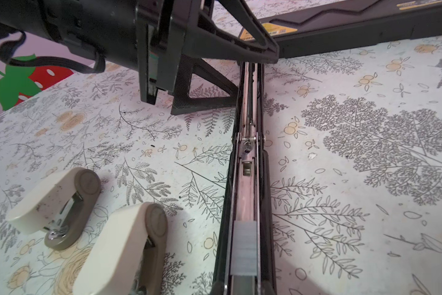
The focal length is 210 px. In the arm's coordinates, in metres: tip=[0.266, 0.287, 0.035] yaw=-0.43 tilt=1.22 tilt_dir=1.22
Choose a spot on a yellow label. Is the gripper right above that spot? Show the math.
Yellow label: pixel (280, 28)
Going straight down, the gripper lands at: (239, 294)
Gap right in the image ~ 0.062 m
Gap up in the image ~ 0.300 m
Image right, in the arm's axes = (cos(yaw), sin(yaw)) = (cos(-0.43), sin(-0.43)) = (0.909, -0.417)
Image up, in the arm's axes = (-sin(yaw), cos(yaw)) = (0.417, 0.909)
Move = gap right * image right + gap up * image up = 0.062 * (0.909, -0.417) + 0.300 * (0.417, 0.909) = (0.181, 0.247) m
New position = tip + move = (0.266, 0.287) + (0.181, 0.247) = (0.447, 0.534) m
Distance to move = sqrt(0.181**2 + 0.247**2) = 0.306 m
Lined up (within 0.02 m)? 0.306 >= 0.02, so no
